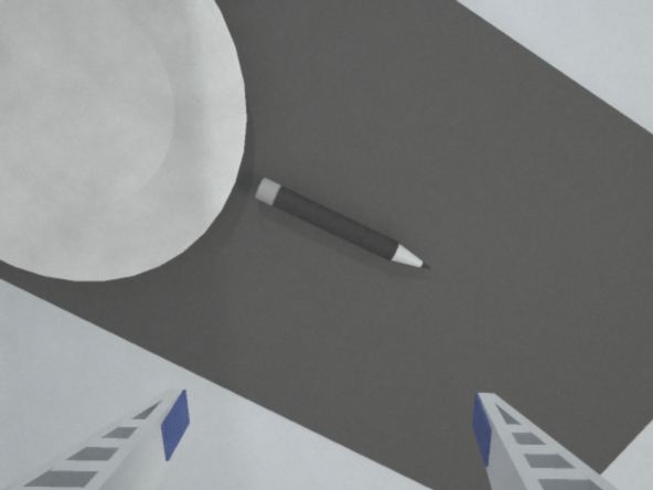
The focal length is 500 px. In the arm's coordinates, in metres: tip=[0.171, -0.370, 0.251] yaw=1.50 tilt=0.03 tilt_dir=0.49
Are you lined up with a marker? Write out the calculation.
Marker: pixel (334, 223)
Going straight down, the gripper lands at: (346, 221)
Error right in the image ~ -0.008 m
Error up in the image ~ -0.001 m
Image right, in the arm's axes = (cos(yaw), sin(yaw)) = (cos(1.50), sin(1.50)) = (0.071, 0.997)
Image up, in the arm's axes = (-sin(yaw), cos(yaw)) = (-0.997, 0.071)
Move = error right * image right + error up * image up = -0.008 * (0.071, 0.997) + (-0.001) * (-0.997, 0.071) = (0.000, -0.008) m
New position = tip + move = (0.171, -0.370) + (0.000, -0.008) = (0.171, -0.378) m
Length of the move = sqrt(0.000**2 + (-0.008)**2) = 0.008 m
Lined up (within 0.02 m)? 0.008 < 0.02, so yes
